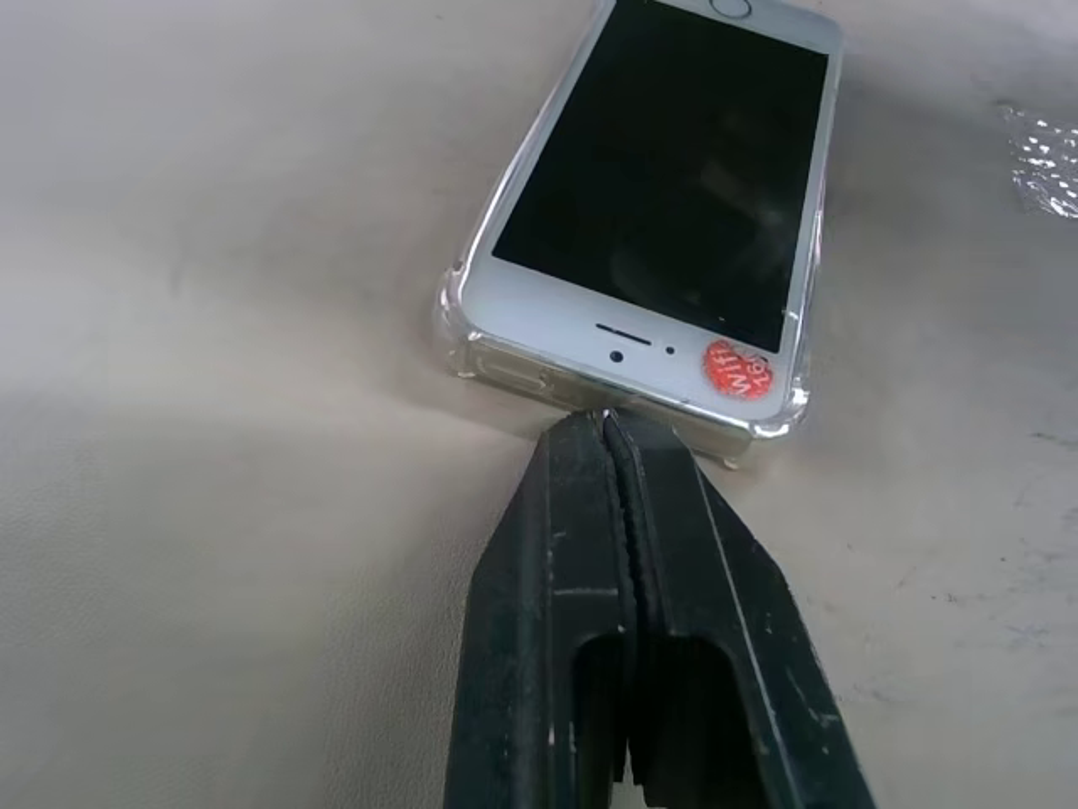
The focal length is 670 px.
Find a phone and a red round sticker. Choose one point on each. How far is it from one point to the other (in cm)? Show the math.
Phone: at (637, 265), depth ≈ 11.3 cm
Red round sticker: at (738, 371), depth ≈ 10.4 cm
Difference in the image plane ≈ 2.4 cm
Depth difference = 11.3 − 10.4 = 0.9 cm
Distance = √(difference in the image plane² + depth difference²) = √(2.4² + 0.9²) = 2.6 cm
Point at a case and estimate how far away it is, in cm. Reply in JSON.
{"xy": [477, 354], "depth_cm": 10.2}
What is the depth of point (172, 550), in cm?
8.6
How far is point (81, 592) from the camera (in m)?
0.082
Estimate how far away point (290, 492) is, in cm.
9.2
